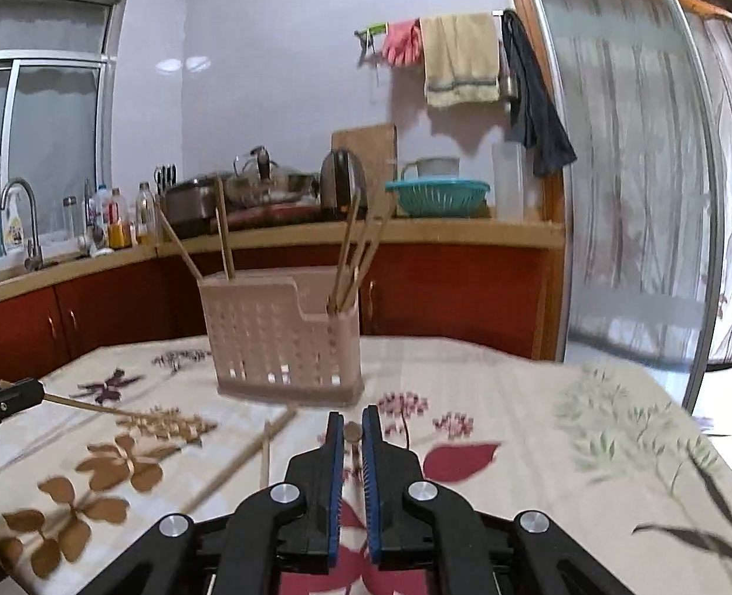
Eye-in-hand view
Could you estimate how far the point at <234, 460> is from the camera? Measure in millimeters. 288 mm from the camera.
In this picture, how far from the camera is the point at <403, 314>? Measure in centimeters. Roughly 72.5 cm.
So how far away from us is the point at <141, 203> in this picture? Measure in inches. I'd say 46.6 in.
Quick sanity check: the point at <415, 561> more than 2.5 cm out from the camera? yes
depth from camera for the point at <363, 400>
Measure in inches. Depth: 15.7 in.
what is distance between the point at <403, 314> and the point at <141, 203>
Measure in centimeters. Best guess: 113.6 cm.
